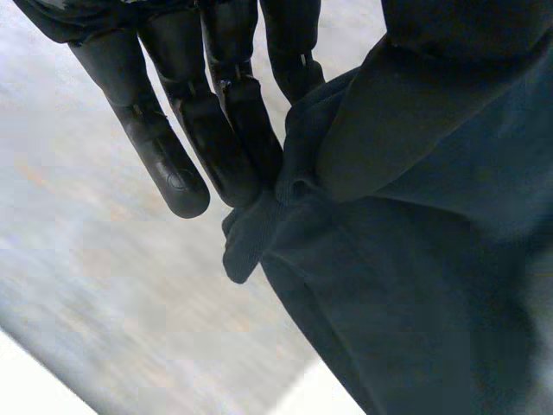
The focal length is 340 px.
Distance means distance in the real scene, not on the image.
Euclidean the spot at pixel (117,381)–the spot at pixel (274,84) - 581 mm.
the spot at pixel (135,220) depth value - 583 mm.
true distance the spot at pixel (86,331) to the spot at pixel (150,321) - 103 mm.
range to the spot at pixel (274,84) - 613 mm.
the spot at pixel (150,321) range from camera - 576 mm.
the spot at pixel (135,220) distance from the spot at pixel (72,203) - 104 mm.
measured depth of the spot at pixel (235,341) - 584 mm.
the spot at pixel (72,203) distance to camera - 562 mm.
